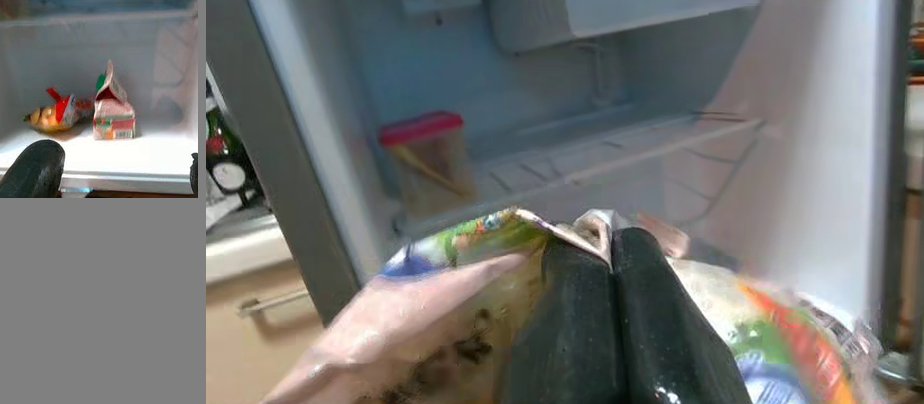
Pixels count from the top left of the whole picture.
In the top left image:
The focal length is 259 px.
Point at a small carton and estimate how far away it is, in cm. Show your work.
Position in the image: (112, 110)
Opposite edges: (114, 72), (114, 139)
Size in pixels = 139 − 72 = 67 px
True size ≈ 10.9 cm
Distance from the camera = focal length × true size ÷ size in pixels = 259 × 10.9 ÷ 67 = 42.1 cm
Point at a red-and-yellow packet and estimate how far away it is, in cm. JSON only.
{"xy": [54, 115], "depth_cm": 43.0}
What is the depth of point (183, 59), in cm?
45.8
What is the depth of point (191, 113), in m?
0.41
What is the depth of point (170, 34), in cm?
44.0
